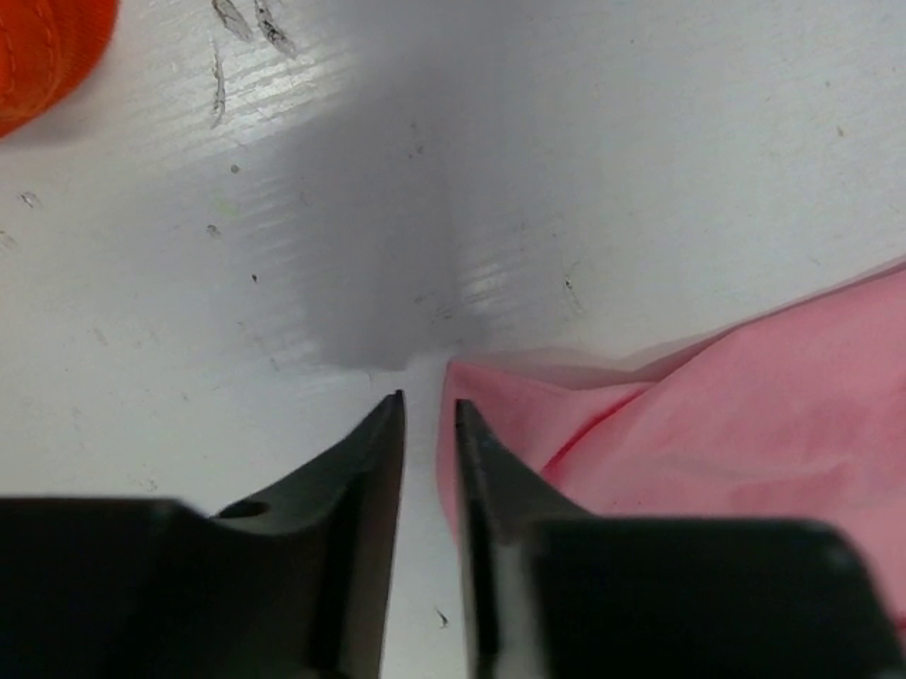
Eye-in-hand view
Query: sideways move needed to align with the pink cloth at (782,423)?
Result: right by 4.8in
Query: Along the approach vector, what's the offset from the TCP to the pink cloth?
Result: 0.8in
